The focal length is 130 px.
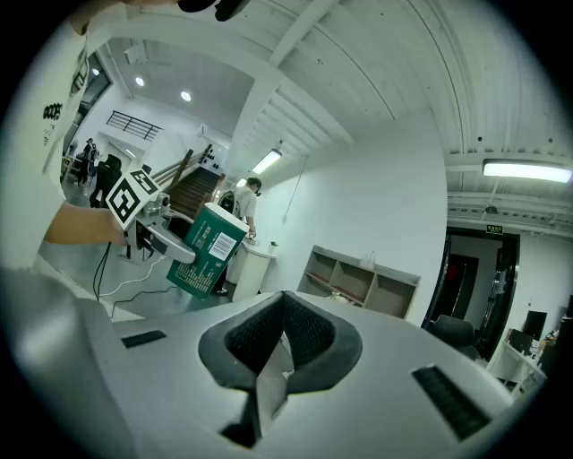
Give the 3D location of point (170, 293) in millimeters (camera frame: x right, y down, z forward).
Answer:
(-1290, 734, 1128)

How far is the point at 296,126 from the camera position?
1.735 meters

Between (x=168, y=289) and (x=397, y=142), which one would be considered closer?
(x=397, y=142)

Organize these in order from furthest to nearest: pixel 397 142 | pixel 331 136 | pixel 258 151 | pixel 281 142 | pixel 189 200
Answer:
pixel 189 200 > pixel 258 151 > pixel 281 142 > pixel 331 136 > pixel 397 142

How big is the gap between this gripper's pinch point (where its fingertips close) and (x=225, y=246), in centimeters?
14.8

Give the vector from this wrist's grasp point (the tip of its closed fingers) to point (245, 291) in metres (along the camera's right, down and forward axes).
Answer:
(-0.510, 0.748, 1.438)

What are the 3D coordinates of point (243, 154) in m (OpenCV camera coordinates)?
(-1.051, -1.751, 2.963)

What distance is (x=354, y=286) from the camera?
919 millimetres

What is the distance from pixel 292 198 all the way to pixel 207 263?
6.922 ft

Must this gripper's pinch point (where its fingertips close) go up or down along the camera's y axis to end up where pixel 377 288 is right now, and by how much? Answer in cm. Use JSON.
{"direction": "down", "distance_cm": 35.6}

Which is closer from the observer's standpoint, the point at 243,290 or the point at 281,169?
the point at 243,290

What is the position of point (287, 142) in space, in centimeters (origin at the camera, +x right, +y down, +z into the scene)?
(0.6, -147.4, 215.2)

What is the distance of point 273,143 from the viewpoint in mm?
2279

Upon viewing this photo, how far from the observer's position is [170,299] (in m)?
1.043

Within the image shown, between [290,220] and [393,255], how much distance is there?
1470 millimetres

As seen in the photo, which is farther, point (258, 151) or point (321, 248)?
point (258, 151)

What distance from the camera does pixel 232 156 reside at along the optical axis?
2767 mm

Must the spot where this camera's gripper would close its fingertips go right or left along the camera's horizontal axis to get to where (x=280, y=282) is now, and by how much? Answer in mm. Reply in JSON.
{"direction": "left", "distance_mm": 83}

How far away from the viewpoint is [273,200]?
2.908 meters

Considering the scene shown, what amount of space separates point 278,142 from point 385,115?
1.716 m

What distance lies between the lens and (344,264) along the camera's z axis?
103.4 centimetres

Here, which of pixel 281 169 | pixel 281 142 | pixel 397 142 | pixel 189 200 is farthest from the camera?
pixel 189 200

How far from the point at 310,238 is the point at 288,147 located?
68.65 inches

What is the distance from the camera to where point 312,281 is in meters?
1.249

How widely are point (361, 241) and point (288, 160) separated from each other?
2.303 meters

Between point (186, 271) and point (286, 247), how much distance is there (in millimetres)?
1706

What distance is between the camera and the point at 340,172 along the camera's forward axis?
149.2 cm
